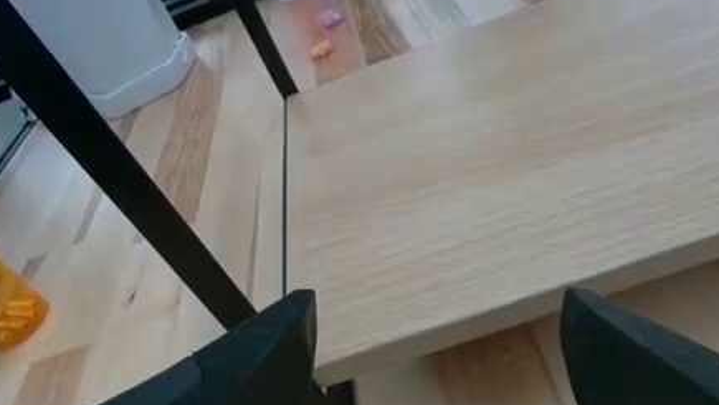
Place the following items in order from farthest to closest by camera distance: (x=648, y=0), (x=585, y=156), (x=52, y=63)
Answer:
(x=648, y=0), (x=585, y=156), (x=52, y=63)

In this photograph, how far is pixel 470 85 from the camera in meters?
0.270

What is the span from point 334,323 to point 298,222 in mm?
63

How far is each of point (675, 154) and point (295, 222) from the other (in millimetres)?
152

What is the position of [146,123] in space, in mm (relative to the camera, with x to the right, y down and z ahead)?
(-192, -71, 501)

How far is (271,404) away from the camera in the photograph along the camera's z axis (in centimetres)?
7.9

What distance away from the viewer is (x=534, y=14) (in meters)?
0.301

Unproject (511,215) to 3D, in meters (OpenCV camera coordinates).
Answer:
(0.056, 0.005, 0.194)

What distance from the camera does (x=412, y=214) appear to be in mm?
213

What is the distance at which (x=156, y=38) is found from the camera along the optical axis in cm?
52.3

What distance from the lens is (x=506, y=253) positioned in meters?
0.181

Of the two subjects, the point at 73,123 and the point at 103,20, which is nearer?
the point at 73,123

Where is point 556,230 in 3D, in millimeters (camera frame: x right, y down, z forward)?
(68, 10, 181)

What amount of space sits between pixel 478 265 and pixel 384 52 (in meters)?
0.294

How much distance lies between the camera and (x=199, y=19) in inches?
26.48

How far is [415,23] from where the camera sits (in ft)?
1.505

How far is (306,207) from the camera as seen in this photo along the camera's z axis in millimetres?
242

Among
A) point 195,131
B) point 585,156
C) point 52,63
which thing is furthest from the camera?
point 195,131

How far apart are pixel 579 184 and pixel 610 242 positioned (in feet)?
0.100

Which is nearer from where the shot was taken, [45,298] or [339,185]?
[339,185]

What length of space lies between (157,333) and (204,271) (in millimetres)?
162

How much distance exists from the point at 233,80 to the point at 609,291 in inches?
16.24
